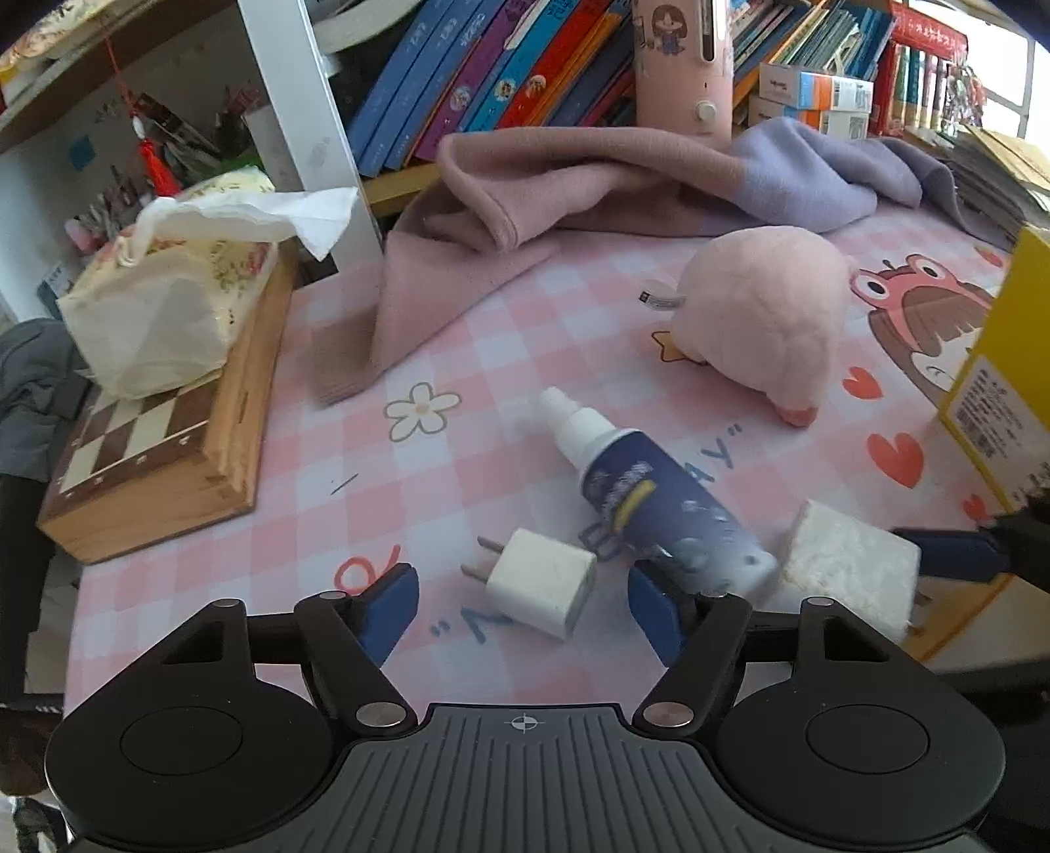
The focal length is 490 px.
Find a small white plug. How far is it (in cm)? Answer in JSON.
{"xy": [541, 580], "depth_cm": 15.2}
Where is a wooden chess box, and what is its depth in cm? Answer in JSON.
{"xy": [164, 452], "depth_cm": 18.1}
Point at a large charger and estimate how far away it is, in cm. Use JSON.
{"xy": [846, 567], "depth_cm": 13.4}
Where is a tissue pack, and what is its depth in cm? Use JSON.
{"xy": [176, 295], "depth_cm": 16.8}
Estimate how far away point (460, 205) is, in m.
0.298
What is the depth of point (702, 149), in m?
0.260
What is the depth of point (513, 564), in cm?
15.6
